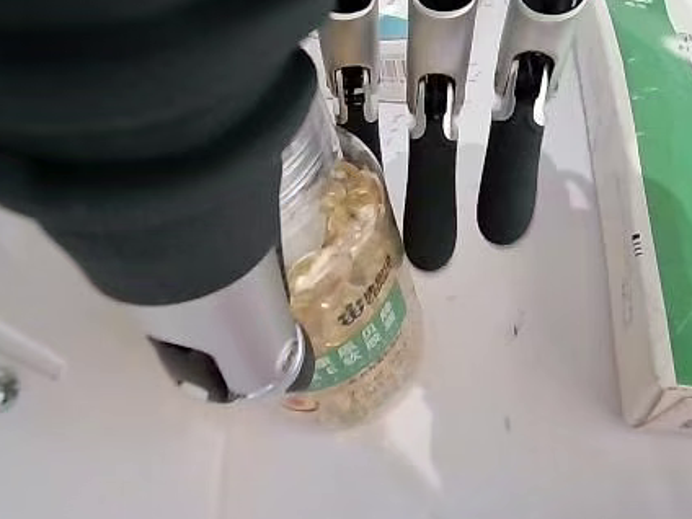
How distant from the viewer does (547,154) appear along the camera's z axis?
6.77 inches

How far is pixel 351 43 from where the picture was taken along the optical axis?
0.111 meters

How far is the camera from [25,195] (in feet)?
0.135

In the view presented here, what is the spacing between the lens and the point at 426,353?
0.147 meters

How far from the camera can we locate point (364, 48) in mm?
114

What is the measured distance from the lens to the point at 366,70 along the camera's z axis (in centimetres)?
11.9

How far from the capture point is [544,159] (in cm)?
17.2
